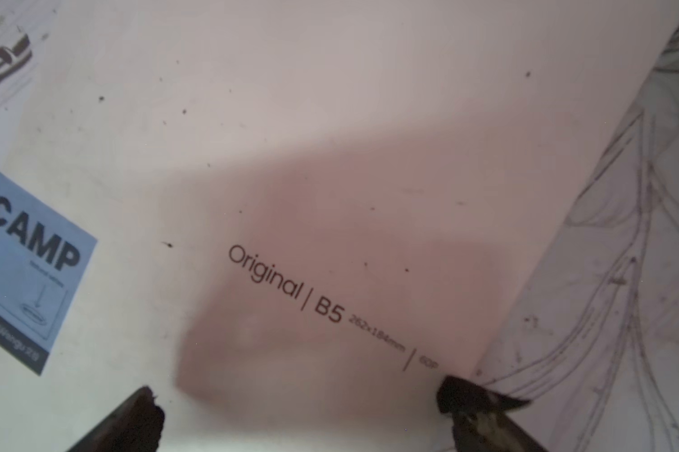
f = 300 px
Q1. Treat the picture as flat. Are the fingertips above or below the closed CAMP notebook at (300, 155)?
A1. below

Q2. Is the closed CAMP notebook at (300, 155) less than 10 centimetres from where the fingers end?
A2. yes

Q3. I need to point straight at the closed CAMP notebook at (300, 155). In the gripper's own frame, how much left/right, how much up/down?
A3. left by 0.2 centimetres, then up by 6.3 centimetres

